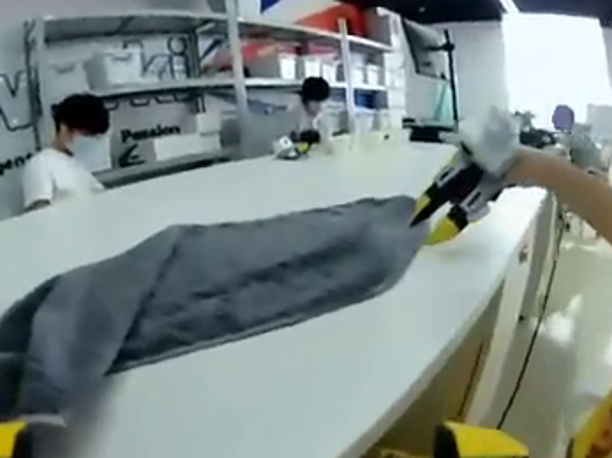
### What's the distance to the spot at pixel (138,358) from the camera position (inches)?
about 10.7 inches

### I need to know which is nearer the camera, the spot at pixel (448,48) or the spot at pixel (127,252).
the spot at pixel (127,252)

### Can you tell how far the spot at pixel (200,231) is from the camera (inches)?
about 22.7 inches

